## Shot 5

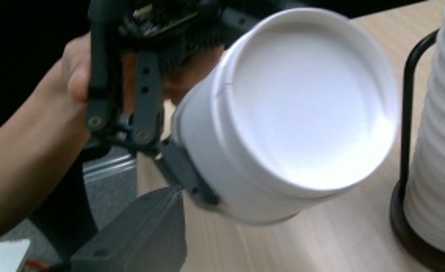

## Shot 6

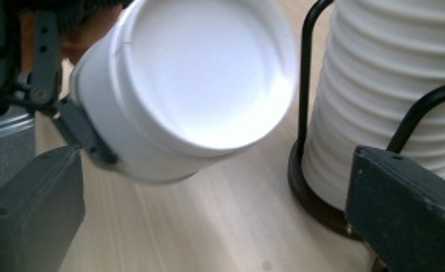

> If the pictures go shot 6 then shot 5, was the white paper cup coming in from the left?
yes
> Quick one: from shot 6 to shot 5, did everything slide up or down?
down
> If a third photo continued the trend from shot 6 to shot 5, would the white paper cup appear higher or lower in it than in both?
lower
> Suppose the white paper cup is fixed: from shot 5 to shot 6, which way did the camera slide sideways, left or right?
right
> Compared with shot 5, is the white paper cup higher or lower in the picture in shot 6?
higher
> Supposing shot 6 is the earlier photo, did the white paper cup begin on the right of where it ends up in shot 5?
no
